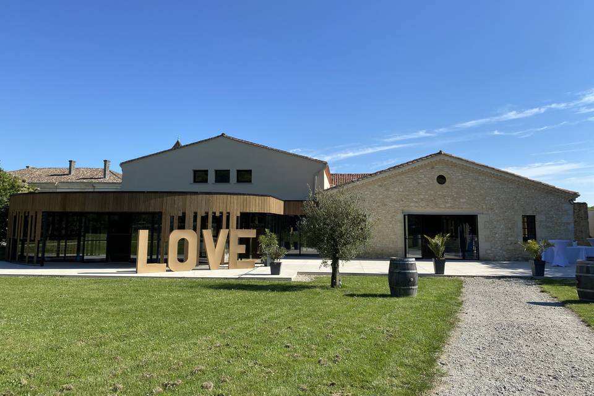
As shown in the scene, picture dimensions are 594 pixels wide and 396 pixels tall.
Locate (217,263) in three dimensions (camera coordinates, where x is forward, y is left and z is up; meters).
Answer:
(15.94, 3.60, -2.95)

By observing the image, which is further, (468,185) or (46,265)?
(468,185)

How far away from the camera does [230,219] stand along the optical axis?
17172 millimetres

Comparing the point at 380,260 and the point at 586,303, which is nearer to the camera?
the point at 586,303

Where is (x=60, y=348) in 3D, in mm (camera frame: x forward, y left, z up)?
(5418, 3641, -2309)

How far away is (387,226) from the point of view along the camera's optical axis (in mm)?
22016

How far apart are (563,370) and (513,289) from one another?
302 inches

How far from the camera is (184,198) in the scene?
16.7 meters

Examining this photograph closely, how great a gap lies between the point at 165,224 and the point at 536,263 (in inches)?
633

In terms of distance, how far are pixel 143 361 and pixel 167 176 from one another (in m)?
23.6

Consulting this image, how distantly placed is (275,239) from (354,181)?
9430mm

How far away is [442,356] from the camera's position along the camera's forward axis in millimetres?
5410

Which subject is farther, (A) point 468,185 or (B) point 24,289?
(A) point 468,185

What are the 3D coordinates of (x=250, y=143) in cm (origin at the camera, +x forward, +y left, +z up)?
(2623, 348, 408)

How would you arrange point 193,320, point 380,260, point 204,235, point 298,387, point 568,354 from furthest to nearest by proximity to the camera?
point 380,260 > point 204,235 > point 193,320 > point 568,354 > point 298,387

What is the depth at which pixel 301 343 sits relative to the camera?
5.78 metres

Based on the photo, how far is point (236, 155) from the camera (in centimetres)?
2638

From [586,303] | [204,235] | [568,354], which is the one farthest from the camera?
[204,235]

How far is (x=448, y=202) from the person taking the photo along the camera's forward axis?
21.8 meters

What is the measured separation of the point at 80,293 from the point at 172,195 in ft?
23.9

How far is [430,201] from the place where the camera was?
72.0ft

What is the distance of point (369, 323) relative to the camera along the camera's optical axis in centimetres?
705

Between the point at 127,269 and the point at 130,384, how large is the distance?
12865mm
